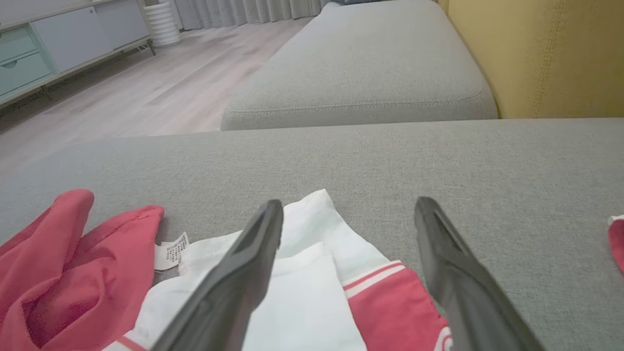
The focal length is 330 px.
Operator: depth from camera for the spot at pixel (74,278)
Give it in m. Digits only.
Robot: 0.249
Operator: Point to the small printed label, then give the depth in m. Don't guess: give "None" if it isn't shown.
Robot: (171,252), 0.282 meters
